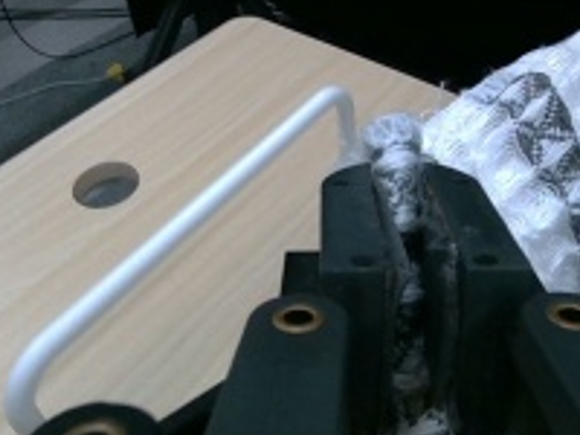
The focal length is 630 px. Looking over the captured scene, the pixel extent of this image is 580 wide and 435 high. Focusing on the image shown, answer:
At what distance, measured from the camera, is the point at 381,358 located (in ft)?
0.264

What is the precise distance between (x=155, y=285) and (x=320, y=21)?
1.164m

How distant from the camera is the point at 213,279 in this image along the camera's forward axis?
42.1 centimetres

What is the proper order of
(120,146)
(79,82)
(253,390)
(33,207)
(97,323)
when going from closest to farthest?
(253,390), (97,323), (33,207), (120,146), (79,82)

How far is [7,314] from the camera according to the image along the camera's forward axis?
414 millimetres

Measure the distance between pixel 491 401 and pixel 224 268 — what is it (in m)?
0.353

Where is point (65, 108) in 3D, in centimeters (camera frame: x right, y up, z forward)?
(-55.5, 27.3, 160.3)

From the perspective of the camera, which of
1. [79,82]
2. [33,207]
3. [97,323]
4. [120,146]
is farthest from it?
[79,82]

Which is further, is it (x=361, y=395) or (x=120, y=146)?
(x=120, y=146)

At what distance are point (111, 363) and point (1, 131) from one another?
134.3 centimetres

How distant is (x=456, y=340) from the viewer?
0.262ft

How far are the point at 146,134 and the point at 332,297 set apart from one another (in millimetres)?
467

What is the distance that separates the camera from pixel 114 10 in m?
1.910

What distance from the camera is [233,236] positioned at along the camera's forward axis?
17.51 inches

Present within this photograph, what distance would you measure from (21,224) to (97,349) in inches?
5.04

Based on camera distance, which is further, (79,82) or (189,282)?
(79,82)

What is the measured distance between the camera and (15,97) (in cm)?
164.3

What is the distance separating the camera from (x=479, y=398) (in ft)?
0.266

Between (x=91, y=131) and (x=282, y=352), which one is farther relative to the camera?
(x=91, y=131)

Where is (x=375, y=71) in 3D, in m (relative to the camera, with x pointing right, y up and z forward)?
(0.079, 0.134, 0.562)

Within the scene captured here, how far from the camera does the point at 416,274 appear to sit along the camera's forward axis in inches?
3.74

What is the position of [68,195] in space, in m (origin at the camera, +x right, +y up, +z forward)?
(-0.163, 0.017, 0.483)
